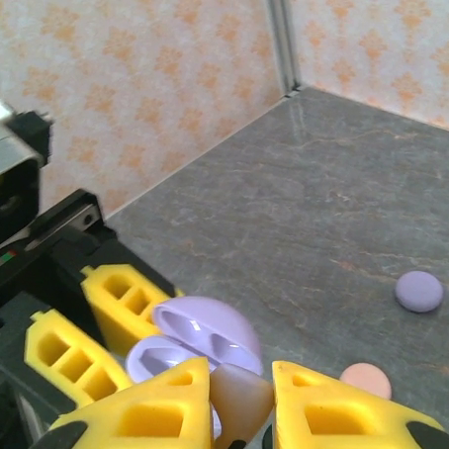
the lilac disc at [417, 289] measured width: 5 cm
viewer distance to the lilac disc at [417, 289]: 43 cm
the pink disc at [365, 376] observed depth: 38 cm
